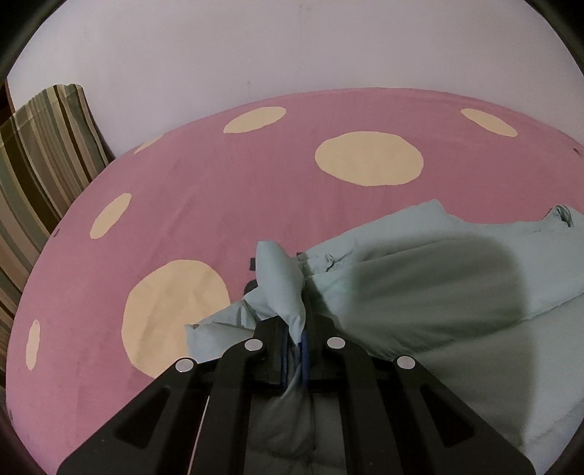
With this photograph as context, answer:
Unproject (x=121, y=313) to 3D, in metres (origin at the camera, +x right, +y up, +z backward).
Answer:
(-0.139, -0.055, -0.134)

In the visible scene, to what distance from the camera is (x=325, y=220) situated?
0.484ft

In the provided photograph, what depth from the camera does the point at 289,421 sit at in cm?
6.5

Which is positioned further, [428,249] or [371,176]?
[371,176]

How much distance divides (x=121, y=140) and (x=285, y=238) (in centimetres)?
76.1

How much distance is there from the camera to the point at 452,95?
11.15 inches

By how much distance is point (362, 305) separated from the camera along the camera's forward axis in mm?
101

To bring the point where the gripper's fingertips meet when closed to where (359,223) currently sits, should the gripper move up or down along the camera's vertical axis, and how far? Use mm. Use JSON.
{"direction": "up", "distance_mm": 48}

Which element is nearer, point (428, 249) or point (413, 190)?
point (428, 249)

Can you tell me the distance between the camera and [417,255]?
0.103m

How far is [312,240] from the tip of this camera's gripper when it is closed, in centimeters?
4.0

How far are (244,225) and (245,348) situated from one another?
104 millimetres

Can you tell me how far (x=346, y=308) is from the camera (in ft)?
0.333

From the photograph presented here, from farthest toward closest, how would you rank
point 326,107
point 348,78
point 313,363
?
point 348,78 → point 326,107 → point 313,363

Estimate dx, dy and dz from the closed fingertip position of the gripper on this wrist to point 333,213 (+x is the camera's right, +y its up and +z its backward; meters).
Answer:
(0.026, 0.056, -0.020)

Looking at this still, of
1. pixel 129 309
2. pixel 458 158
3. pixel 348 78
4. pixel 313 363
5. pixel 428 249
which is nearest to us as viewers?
pixel 313 363

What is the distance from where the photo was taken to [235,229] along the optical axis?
0.161m

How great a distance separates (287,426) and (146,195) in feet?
0.972

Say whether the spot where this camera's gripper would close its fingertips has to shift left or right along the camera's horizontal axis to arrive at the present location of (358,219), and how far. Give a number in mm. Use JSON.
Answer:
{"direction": "right", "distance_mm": 42}

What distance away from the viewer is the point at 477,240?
101 mm

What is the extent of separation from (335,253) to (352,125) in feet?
0.609

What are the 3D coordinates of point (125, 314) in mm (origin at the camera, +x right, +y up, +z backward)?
(-134, -55, -133)

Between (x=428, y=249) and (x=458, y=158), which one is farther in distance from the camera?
(x=458, y=158)

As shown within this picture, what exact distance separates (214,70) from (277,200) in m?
0.430

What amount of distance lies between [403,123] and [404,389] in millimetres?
272

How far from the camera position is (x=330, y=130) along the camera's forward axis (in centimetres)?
23.2

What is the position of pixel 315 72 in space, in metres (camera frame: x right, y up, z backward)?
(0.042, 0.343, -0.348)
